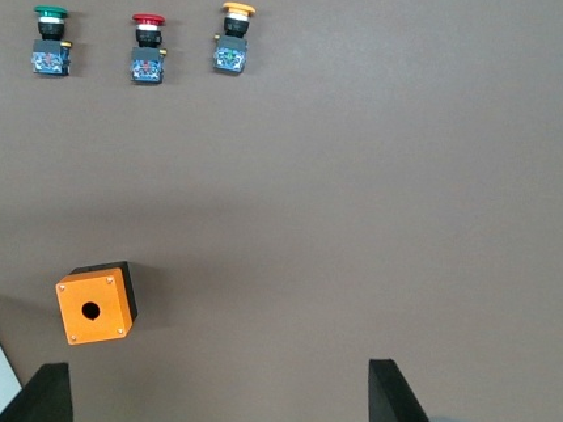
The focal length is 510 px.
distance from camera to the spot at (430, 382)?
70 centimetres

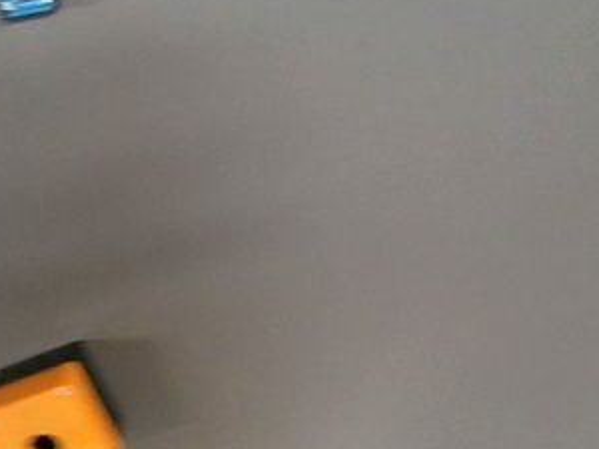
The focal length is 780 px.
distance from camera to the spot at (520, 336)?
60 centimetres

